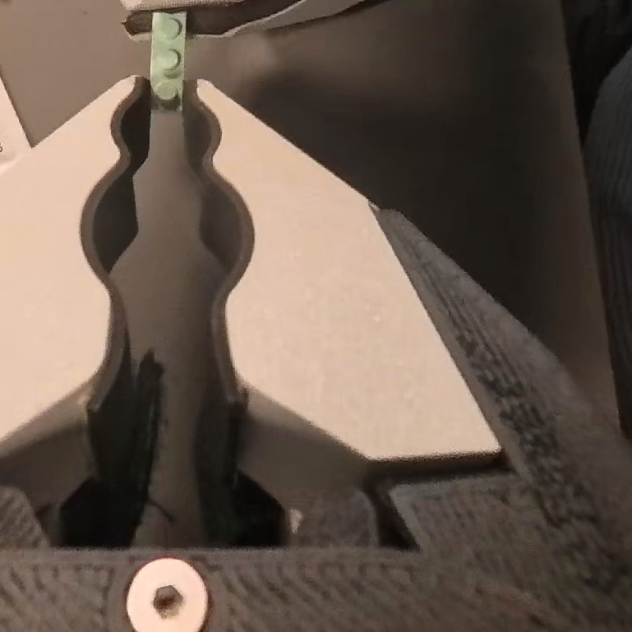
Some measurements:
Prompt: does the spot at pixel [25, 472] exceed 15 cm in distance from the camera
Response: no

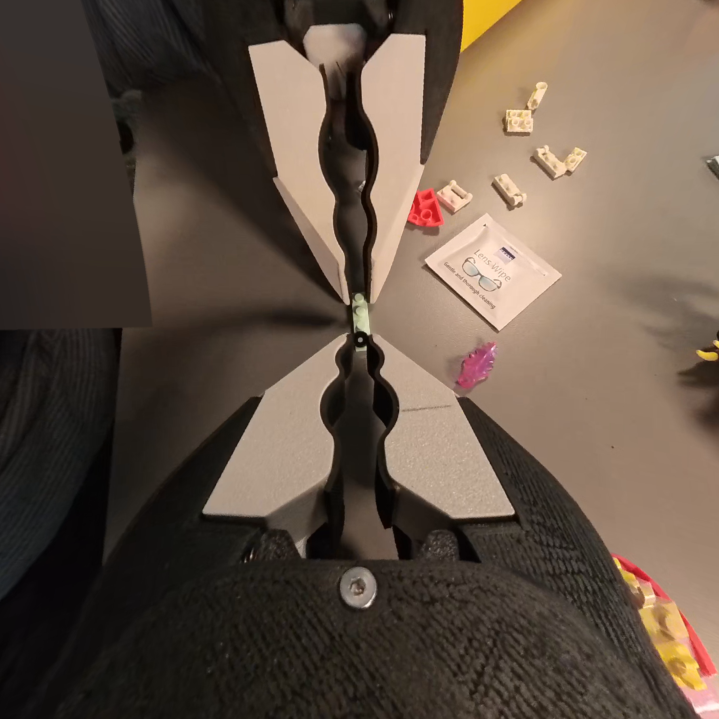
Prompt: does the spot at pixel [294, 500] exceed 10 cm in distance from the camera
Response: no

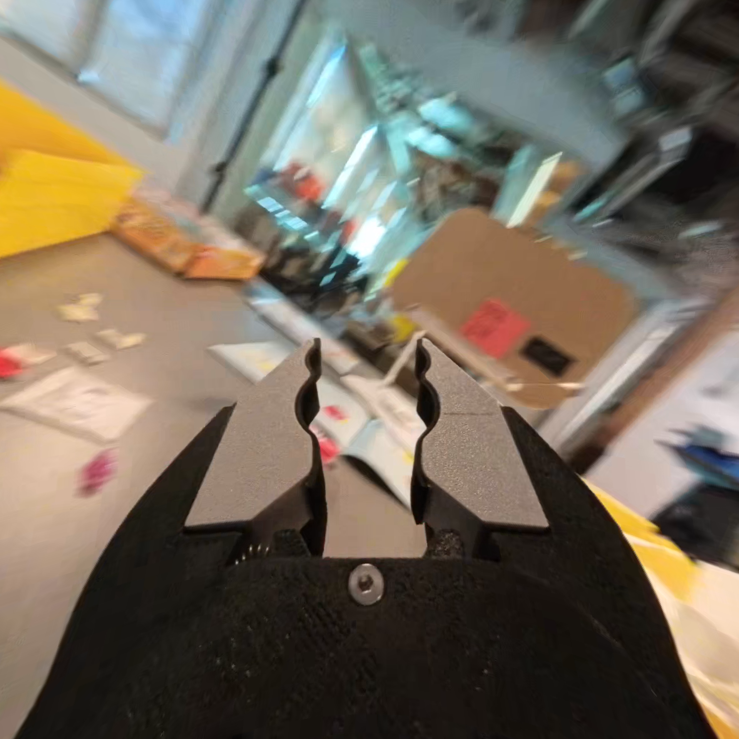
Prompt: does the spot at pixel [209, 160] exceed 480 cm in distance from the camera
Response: no

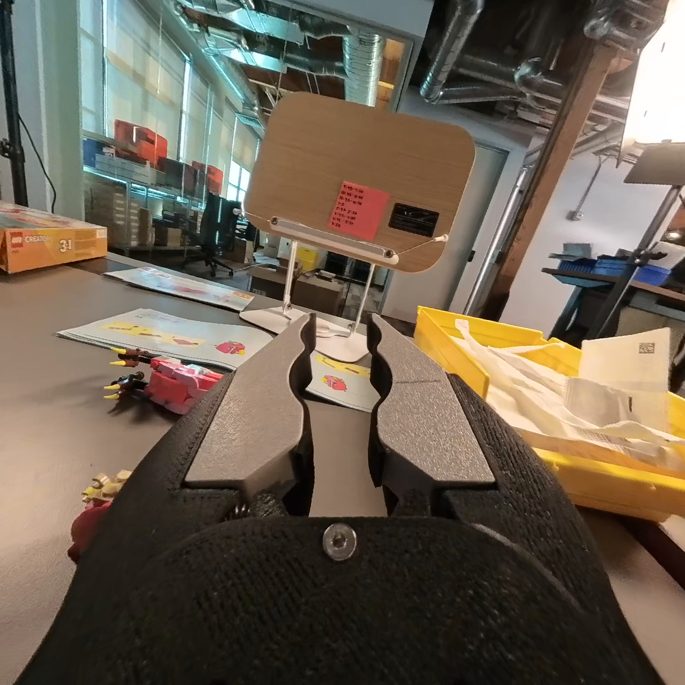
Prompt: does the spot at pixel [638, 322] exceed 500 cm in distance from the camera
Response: no

